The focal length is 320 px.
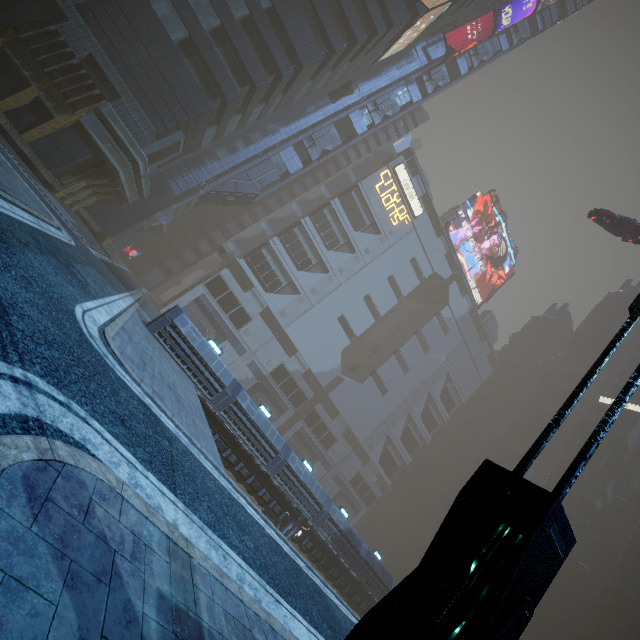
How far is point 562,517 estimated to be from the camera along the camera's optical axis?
2.33 meters

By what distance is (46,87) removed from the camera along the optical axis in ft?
66.6

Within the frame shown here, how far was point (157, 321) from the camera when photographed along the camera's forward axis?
56.9ft

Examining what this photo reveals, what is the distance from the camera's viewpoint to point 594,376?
10.4 feet

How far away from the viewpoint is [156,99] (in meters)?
23.8

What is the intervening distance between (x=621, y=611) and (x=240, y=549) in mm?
56423

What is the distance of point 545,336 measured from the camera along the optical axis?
79125mm

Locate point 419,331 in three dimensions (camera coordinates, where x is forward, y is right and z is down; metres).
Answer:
(60.81, 18.91, 2.19)

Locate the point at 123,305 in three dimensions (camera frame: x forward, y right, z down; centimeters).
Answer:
(1551, -952, -70)

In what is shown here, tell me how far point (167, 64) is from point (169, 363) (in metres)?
23.2

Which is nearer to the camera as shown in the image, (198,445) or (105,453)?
(105,453)

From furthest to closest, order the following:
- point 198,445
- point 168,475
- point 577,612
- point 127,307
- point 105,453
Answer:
1. point 577,612
2. point 127,307
3. point 198,445
4. point 168,475
5. point 105,453

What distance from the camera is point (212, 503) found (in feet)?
21.5

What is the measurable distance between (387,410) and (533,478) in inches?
1103

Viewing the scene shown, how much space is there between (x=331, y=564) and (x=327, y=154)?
4768 centimetres

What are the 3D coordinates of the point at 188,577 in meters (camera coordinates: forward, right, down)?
(3.86, -1.58, 3.10)

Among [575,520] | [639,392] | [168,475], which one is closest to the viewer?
[168,475]

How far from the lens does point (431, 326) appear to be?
61750 mm

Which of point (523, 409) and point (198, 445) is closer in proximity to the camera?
point (198, 445)

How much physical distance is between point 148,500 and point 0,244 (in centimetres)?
579

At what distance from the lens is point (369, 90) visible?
42.0m

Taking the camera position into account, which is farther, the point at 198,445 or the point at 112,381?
the point at 198,445

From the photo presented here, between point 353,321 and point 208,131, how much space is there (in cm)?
3374
